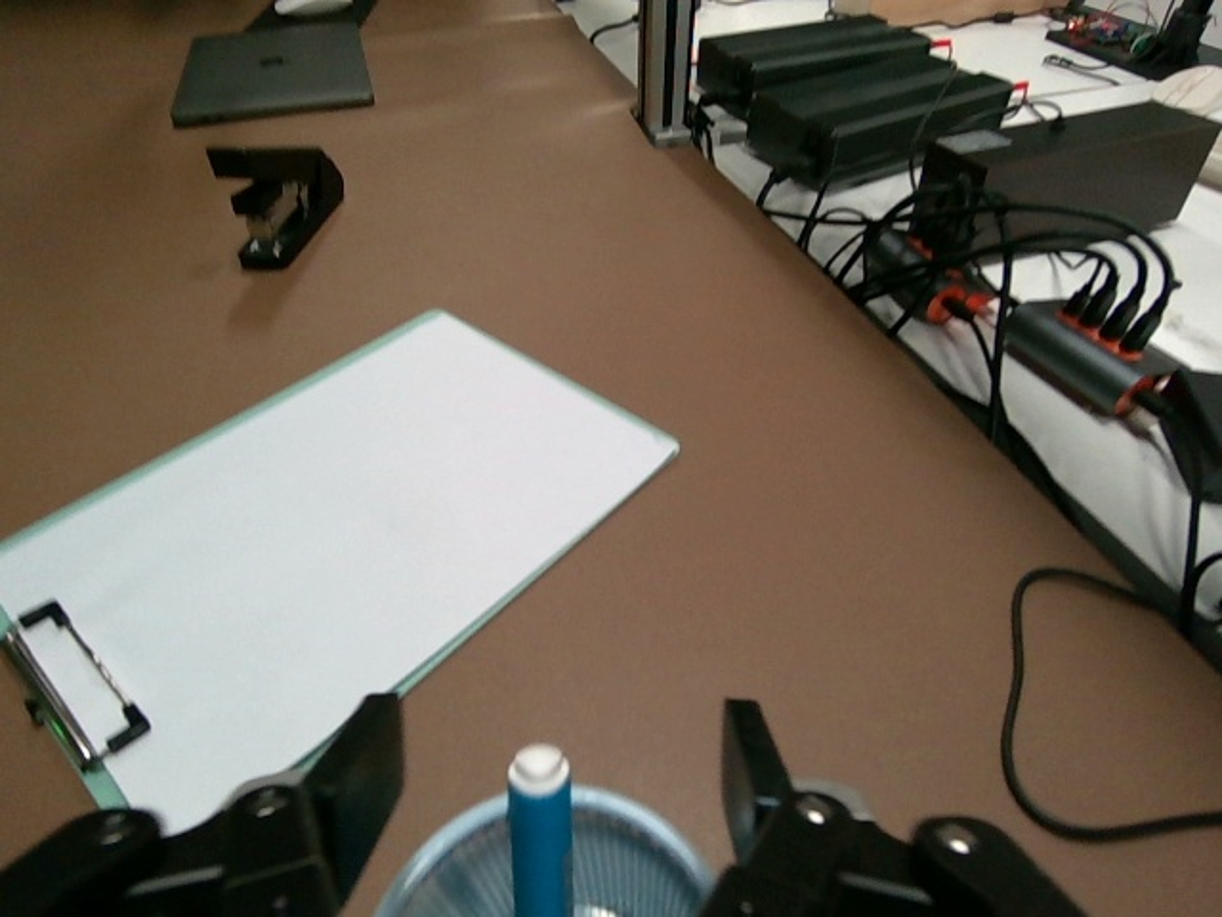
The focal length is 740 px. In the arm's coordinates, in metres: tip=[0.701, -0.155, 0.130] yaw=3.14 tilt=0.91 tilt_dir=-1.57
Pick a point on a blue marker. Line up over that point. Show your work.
Blue marker: pixel (543, 839)
Spot straight below the gripper: (572, 773)
Gap right in the picture ≈ -0.007 m
Gap up in the picture ≈ -0.013 m
Picture right, in the arm's axes = (cos(yaw), sin(yaw)) = (cos(3.14), sin(3.14)) = (-1.000, 0.002)
Picture up, in the arm's axes = (-sin(yaw), cos(yaw)) = (-0.002, -1.000)
Move = gap right × picture right + gap up × picture up = -0.007 × (-1.000, 0.002) + (-0.013) × (-0.002, -1.000) = (0.007, 0.013) m
Goal = tip + move = (0.701, -0.155) + (0.007, 0.013) = (0.708, -0.142) m
Distance to move = √(0.007² + 0.013²) = 0.015 m
Already lined up (within 0.02 m)? 0.015 < 0.02, so yes
